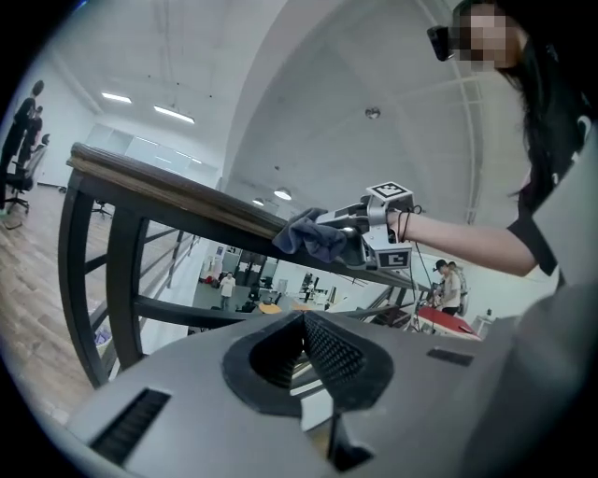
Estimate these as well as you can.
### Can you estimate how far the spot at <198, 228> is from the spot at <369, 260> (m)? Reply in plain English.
A straight line from the spot at <369, 260> to the spot at <198, 228> would be 0.315 meters long.

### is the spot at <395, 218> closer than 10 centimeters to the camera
no

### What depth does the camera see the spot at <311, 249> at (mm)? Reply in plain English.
The spot at <311, 249> lies at roughly 274 millimeters from the camera.

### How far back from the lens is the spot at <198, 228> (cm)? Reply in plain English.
In this image, the depth of the spot at <198, 228> is roughly 21.3 centimeters.

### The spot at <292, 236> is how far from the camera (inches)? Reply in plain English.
From the lens, the spot at <292, 236> is about 10.9 inches away.

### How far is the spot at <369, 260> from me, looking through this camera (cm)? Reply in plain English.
The spot at <369, 260> lies at roughly 25.1 centimeters from the camera.

